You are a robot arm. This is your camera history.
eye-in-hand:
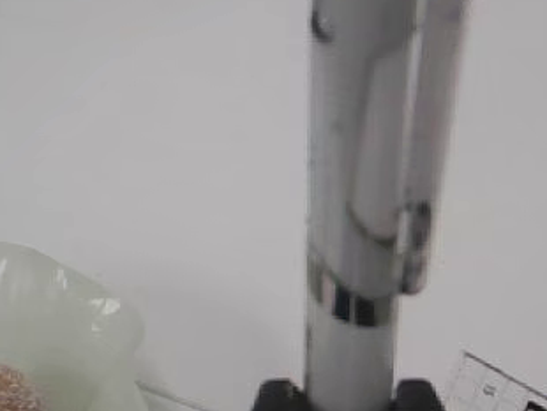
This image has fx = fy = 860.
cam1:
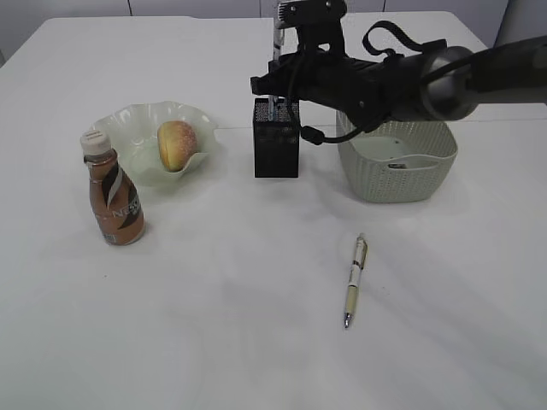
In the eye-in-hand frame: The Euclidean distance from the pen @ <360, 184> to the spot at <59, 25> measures 65.2 cm.
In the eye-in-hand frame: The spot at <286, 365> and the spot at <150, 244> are 11.7 cm apart.
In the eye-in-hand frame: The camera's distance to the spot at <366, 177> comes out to 8.1 cm.
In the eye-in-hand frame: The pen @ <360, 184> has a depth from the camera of 8.1 cm.
